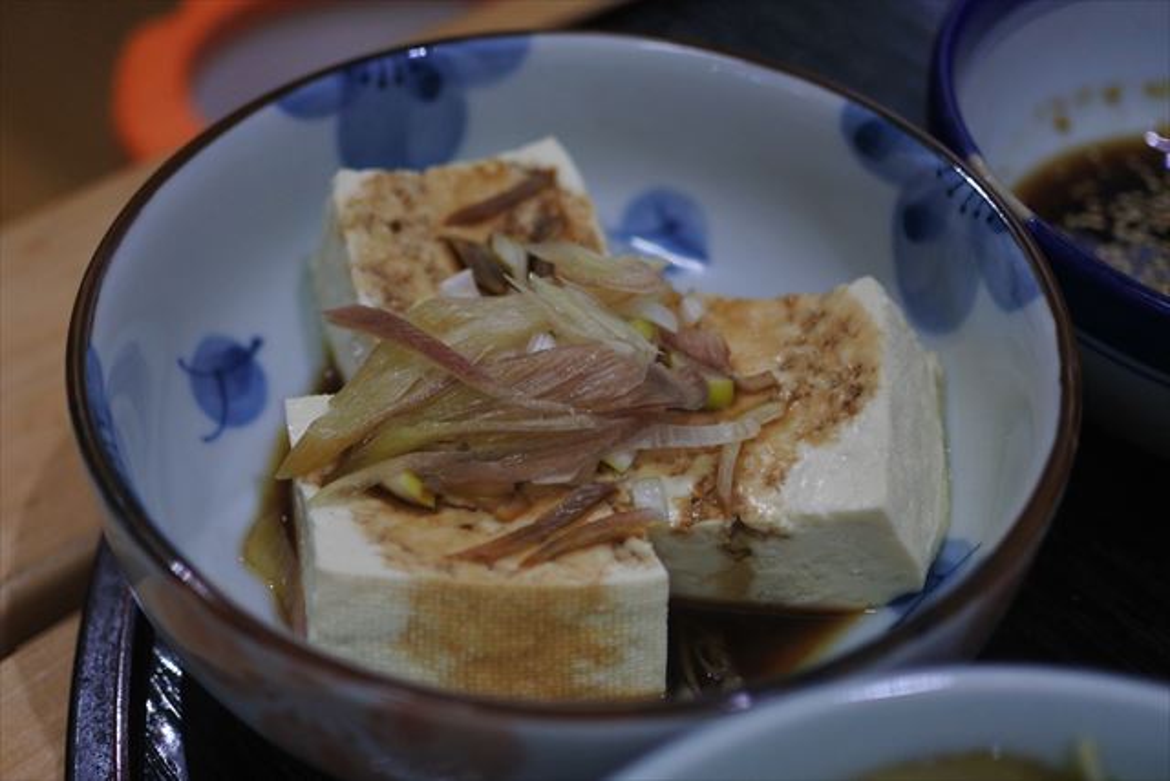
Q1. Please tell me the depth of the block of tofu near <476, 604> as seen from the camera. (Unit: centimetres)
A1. 25.8

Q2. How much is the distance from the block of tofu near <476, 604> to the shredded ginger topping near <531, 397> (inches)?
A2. 1.3

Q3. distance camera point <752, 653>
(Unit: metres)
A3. 0.282

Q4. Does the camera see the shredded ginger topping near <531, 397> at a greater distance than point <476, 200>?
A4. No.

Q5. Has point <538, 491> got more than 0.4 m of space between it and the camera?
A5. No.

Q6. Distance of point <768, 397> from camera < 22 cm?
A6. No.

